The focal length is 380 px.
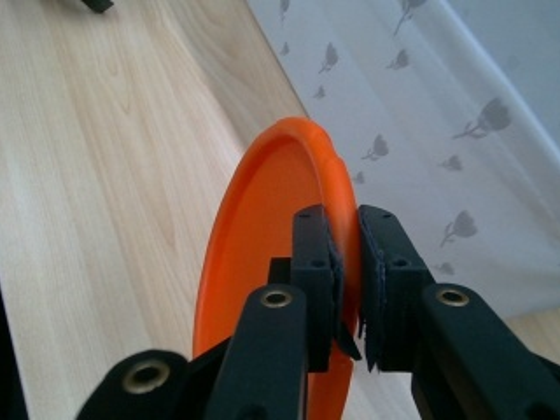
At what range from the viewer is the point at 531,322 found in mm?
360

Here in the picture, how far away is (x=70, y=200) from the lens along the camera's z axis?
331 millimetres

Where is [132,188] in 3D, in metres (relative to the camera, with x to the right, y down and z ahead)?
(-0.128, -0.019, 0.344)

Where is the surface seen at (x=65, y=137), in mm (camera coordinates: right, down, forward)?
(-190, -65, 354)

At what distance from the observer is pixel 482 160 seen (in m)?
0.223

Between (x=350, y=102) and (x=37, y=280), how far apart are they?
287mm

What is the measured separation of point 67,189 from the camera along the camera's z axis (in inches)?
13.16

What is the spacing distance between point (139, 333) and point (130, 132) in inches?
7.24

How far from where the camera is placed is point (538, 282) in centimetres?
21.7

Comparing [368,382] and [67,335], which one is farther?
[368,382]

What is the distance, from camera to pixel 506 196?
215 millimetres

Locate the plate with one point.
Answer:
(265, 254)

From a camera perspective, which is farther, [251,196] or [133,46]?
[133,46]

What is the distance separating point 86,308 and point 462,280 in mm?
282

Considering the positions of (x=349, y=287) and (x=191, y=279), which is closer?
(x=349, y=287)

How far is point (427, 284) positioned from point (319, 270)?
0.074ft

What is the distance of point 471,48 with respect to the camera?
212 mm

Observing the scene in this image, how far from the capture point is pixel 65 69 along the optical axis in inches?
15.16
